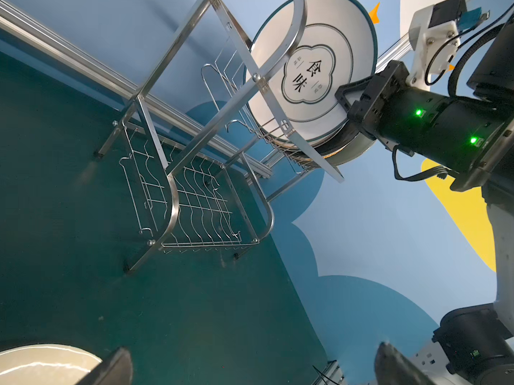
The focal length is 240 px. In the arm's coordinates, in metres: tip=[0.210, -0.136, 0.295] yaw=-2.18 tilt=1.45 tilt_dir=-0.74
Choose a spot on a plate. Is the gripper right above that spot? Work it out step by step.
Plate: at (333, 58)
Going straight down, the gripper lands: below the picture
Gap right in the picture ≈ 0.041 m
Gap up in the picture ≈ 0.368 m
Picture right, in the arm's axes = (cos(yaw), sin(yaw)) = (cos(-2.18), sin(-2.18)) = (-0.572, -0.820)
Picture up, in the arm's axes = (-sin(yaw), cos(yaw)) = (0.820, -0.572)
Move = gap right * picture right + gap up * picture up = 0.041 * (-0.572, -0.820) + 0.368 * (0.820, -0.572) = (0.278, -0.244) m
New position = tip + move = (0.210, -0.136) + (0.278, -0.244) = (0.488, -0.380) m
Distance to move = sqrt(0.278^2 + (-0.244)^2) = 0.370 m
Lined up (within 0.02 m)? 0.370 >= 0.02, so no
